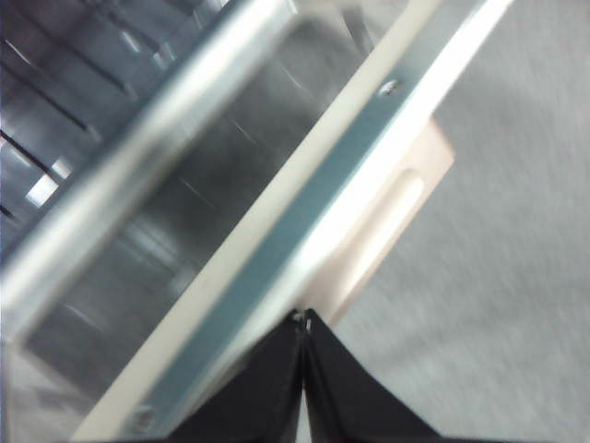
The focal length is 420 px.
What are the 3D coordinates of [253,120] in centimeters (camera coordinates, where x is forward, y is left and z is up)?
(27.8, 3.3, 6.8)

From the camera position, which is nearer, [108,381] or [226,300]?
[226,300]

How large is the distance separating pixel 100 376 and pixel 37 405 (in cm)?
4.1

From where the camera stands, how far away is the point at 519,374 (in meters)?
0.240

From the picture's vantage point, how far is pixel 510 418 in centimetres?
23.5

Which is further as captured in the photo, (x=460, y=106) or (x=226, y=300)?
(x=460, y=106)

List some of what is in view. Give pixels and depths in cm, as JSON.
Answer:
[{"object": "beige handle", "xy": [387, 221], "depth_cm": 13.5}]

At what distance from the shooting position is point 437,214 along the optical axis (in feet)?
0.861

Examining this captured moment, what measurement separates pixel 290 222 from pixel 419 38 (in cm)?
6.6

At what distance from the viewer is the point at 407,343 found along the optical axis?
247 mm

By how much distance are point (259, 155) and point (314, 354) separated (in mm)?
198

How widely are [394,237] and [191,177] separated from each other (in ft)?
0.567

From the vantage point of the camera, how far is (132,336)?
256 mm

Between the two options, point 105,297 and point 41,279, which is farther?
point 105,297

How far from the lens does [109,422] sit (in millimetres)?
112

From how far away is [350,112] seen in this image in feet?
0.402

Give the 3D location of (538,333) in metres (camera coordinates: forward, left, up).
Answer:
(0.244, -0.137, -0.065)

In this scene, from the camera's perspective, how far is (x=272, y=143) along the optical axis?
275 millimetres
